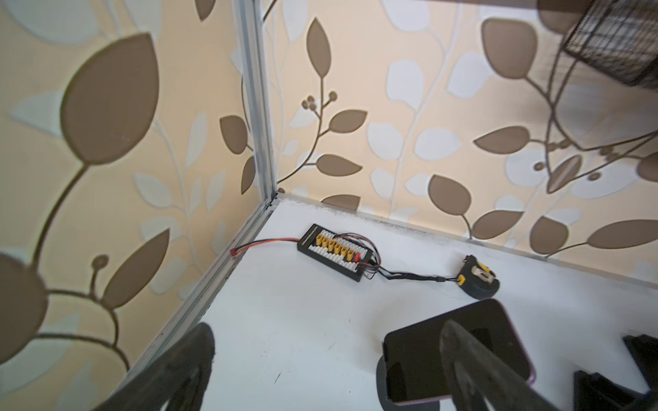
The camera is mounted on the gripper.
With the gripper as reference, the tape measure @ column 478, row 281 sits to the right.
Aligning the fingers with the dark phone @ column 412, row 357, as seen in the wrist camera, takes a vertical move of 7 in down.
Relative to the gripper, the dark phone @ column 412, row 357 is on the right.
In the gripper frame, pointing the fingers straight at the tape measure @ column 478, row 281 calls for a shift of 11 in right and 8 in down.
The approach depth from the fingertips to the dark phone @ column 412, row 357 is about 4 in.
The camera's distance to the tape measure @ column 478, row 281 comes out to 16 in.
